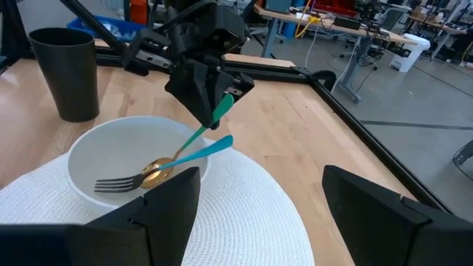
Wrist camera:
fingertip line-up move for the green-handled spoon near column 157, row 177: Left 10.9 cm / down 9.7 cm.
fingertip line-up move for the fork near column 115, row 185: Left 15.9 cm / down 10.4 cm.
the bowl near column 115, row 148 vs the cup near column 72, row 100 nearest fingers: The bowl.
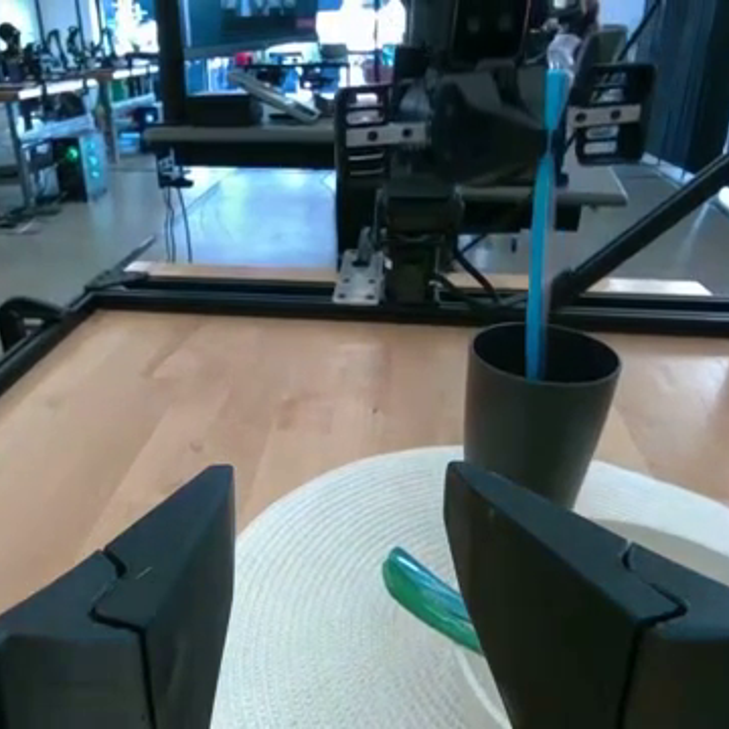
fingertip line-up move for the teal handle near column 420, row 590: Right 4.5 cm / down 11.0 cm.
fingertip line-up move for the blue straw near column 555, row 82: Right 12.7 cm / up 8.0 cm.
